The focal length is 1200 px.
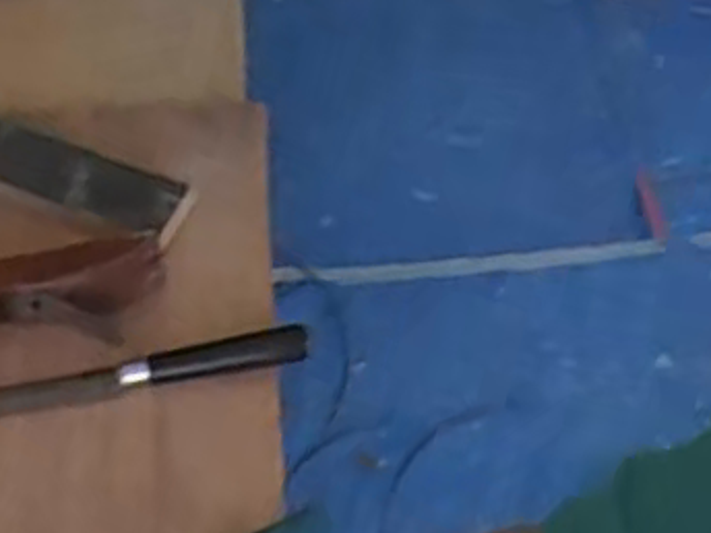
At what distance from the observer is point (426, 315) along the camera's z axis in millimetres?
1552

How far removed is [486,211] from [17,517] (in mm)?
1023

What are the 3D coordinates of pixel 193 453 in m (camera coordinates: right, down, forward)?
(-0.105, 0.121, 0.768)

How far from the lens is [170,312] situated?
0.820 metres

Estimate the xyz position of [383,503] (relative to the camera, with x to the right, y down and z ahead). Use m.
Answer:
(0.032, 0.268, 1.358)

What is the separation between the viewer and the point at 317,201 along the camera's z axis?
1.629 metres

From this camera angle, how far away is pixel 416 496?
1372 mm

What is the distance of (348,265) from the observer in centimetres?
160.6

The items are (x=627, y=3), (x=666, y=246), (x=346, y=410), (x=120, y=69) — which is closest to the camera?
(x=120, y=69)

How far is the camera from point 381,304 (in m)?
1.550

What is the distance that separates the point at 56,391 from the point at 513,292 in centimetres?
88.7

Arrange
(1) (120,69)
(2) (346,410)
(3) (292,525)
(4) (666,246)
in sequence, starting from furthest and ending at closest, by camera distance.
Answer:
(4) (666,246) → (2) (346,410) → (1) (120,69) → (3) (292,525)

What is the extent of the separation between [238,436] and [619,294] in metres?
0.904

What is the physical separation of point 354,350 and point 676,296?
1.381ft

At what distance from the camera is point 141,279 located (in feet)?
2.677

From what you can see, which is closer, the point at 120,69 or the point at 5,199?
the point at 5,199

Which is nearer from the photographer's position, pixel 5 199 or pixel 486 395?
pixel 5 199

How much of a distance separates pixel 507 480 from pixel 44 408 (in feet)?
2.452

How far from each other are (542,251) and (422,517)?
0.429m

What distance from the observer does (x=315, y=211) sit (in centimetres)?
162.6

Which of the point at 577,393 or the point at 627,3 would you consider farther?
the point at 627,3

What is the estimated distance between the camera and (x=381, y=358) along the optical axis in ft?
4.910

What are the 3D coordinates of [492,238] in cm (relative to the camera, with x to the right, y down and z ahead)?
(18.4, -3.7, 163.9)
